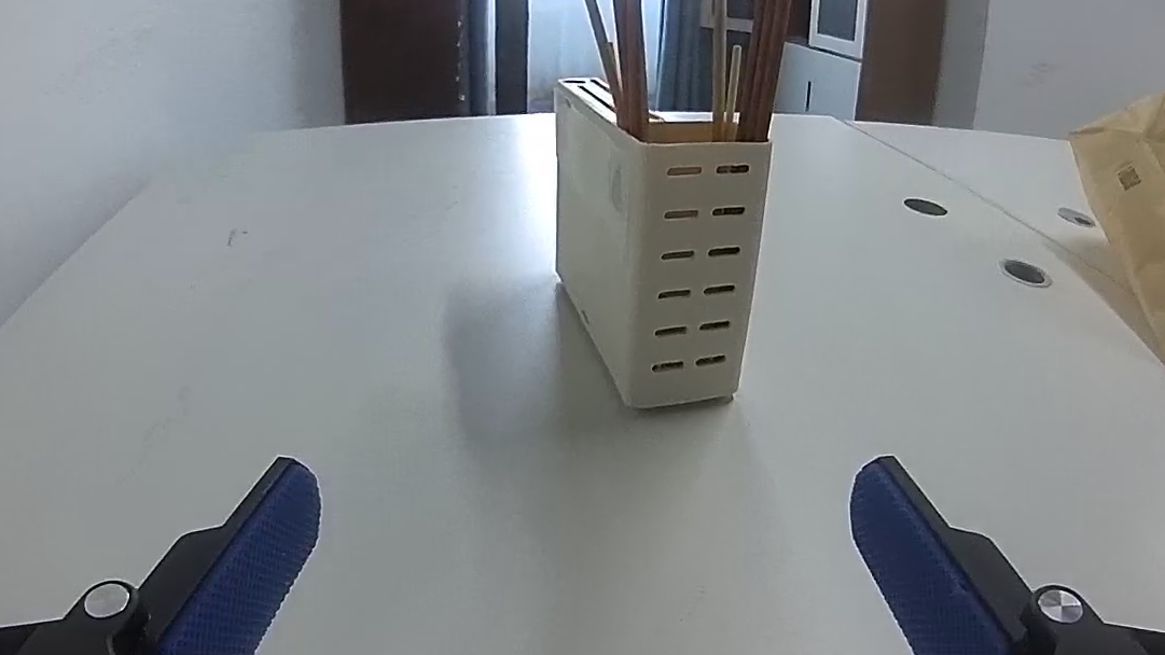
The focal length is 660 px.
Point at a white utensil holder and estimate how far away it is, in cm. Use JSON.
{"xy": [660, 221], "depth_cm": 33.7}
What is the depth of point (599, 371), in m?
0.436
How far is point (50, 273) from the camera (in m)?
0.611
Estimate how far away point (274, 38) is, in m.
1.478
